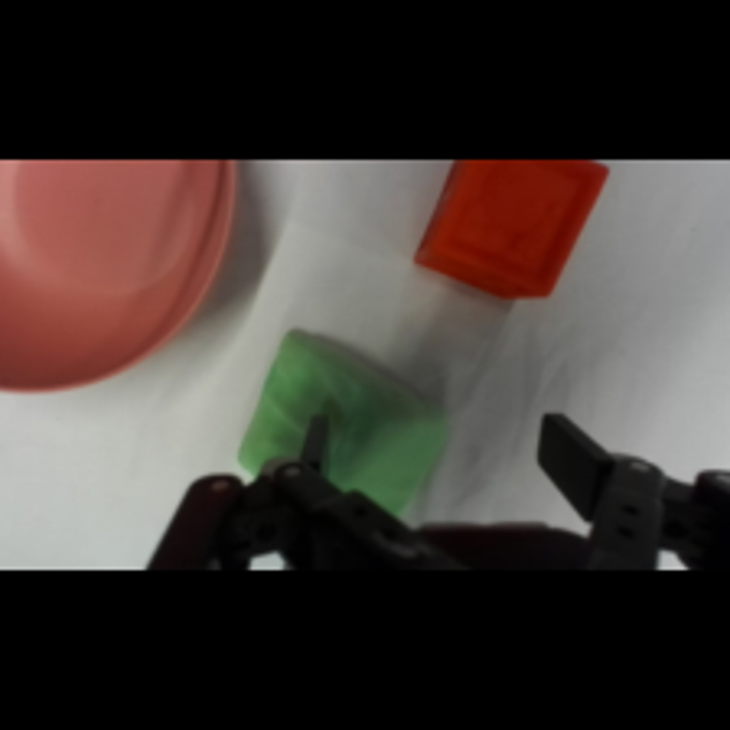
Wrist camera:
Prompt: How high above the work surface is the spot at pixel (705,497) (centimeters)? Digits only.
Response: 12.2

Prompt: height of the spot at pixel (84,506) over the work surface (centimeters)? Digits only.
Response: 0.0

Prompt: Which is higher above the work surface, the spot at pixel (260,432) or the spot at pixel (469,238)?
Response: spot at pixel (469,238)

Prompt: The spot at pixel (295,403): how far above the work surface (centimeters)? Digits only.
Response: 3.1

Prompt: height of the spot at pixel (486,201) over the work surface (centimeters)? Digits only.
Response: 5.0

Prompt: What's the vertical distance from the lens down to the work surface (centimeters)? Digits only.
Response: 22.0

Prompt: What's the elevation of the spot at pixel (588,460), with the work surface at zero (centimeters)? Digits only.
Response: 10.6

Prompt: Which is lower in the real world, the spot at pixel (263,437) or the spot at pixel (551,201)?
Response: spot at pixel (263,437)

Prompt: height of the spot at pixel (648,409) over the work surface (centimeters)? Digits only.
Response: 0.0

